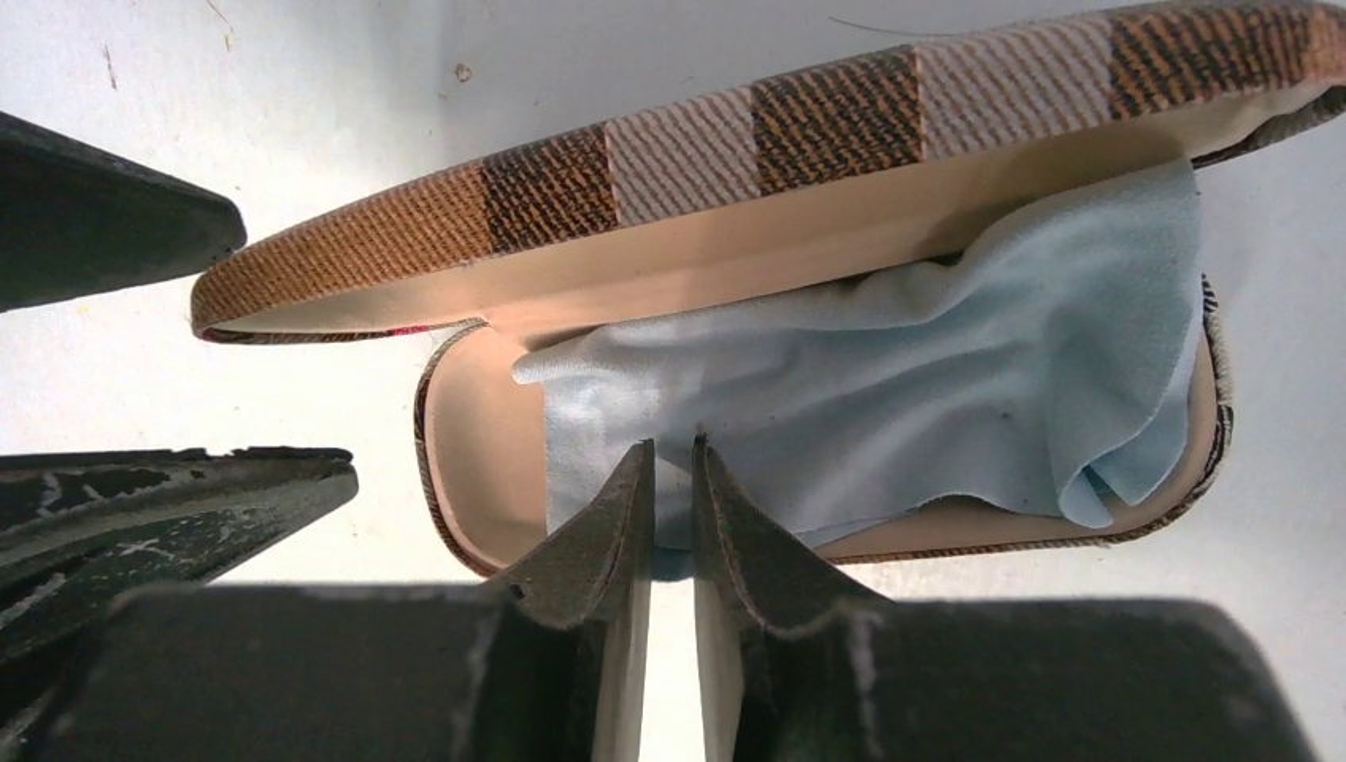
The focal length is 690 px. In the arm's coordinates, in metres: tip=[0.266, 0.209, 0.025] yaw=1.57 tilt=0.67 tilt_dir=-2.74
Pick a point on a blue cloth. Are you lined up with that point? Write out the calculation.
Blue cloth: at (978, 377)
Going straight down, the gripper lands at: (691, 433)
Gap right in the picture ≈ 0.060 m
Gap up in the picture ≈ 0.023 m
Picture right, in the arm's axes = (cos(yaw), sin(yaw)) = (cos(1.57), sin(1.57)) = (0.001, 1.000)
Picture up, in the arm's axes = (-sin(yaw), cos(yaw)) = (-1.000, 0.001)
Move = gap right * picture right + gap up * picture up = 0.060 * (0.001, 1.000) + 0.023 * (-1.000, 0.001) = (-0.023, 0.060) m
Target = tip + move = (0.266, 0.209) + (-0.023, 0.060) = (0.243, 0.269) m
Length of the move = sqrt((-0.023)^2 + 0.060^2) = 0.064 m
Lined up (within 0.02 m)? 0.064 >= 0.02, so no
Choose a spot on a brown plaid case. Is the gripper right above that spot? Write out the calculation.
Brown plaid case: at (956, 99)
Going straight down, the gripper lands at: (691, 433)
Gap right in the picture ≈ 0.047 m
Gap up in the picture ≈ 0.067 m
Picture right, in the arm's axes = (cos(yaw), sin(yaw)) = (cos(1.57), sin(1.57)) = (0.001, 1.000)
Picture up, in the arm's axes = (-sin(yaw), cos(yaw)) = (-1.000, 0.001)
Move = gap right * picture right + gap up * picture up = 0.047 * (0.001, 1.000) + 0.067 * (-1.000, 0.001) = (-0.067, 0.047) m
Target = tip + move = (0.266, 0.209) + (-0.067, 0.047) = (0.199, 0.256) m
Length of the move = sqrt((-0.067)^2 + 0.047^2) = 0.082 m
Lined up (within 0.02 m)? 0.082 >= 0.02, so no
